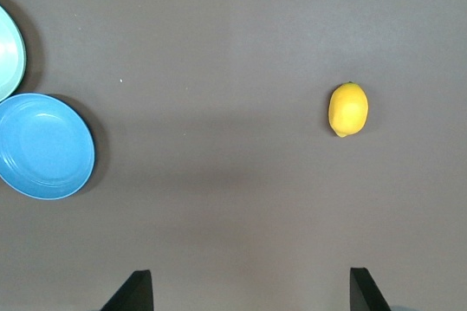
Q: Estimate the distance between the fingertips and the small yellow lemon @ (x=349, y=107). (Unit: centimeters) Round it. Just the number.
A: 41
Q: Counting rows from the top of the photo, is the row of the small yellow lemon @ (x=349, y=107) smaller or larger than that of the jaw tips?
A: smaller
